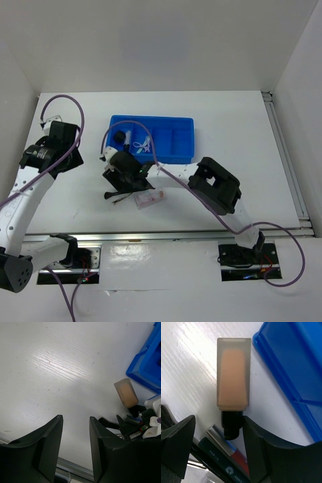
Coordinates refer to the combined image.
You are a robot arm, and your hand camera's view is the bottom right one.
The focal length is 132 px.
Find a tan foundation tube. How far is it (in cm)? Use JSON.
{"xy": [233, 372], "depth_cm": 12.8}
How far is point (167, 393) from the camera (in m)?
0.155
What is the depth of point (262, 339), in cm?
13.1
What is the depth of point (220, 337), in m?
0.146
